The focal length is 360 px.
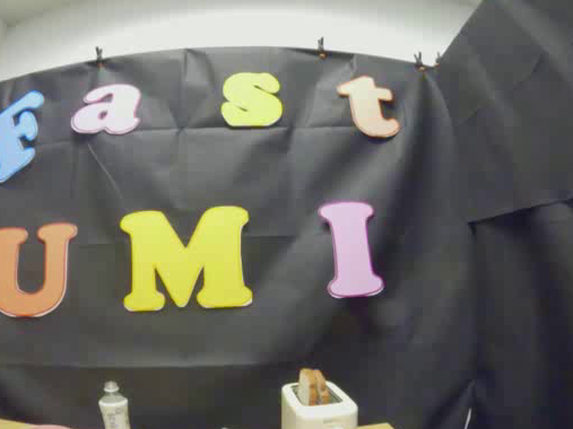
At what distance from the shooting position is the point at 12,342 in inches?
29.42

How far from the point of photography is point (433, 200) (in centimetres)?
110.1

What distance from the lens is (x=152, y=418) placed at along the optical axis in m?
0.77

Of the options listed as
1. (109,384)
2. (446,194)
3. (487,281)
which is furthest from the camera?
(446,194)

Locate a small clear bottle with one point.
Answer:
[113, 412]

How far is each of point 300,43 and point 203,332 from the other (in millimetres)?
1205

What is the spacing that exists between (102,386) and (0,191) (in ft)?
2.48

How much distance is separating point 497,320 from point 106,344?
3.607ft

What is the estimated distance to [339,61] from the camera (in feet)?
4.11

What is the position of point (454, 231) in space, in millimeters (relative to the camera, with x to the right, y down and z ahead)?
(533, 36, 1072)

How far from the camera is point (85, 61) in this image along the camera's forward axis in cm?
107.5

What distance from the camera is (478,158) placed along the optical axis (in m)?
1.04

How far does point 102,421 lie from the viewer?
2.419ft

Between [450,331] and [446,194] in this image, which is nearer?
[450,331]

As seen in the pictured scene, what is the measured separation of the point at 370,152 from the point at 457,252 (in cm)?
44.4

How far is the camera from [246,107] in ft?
3.64

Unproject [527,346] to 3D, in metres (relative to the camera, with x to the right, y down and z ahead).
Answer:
(0.639, 0.333, 0.731)

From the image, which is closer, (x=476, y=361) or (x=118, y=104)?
(x=476, y=361)
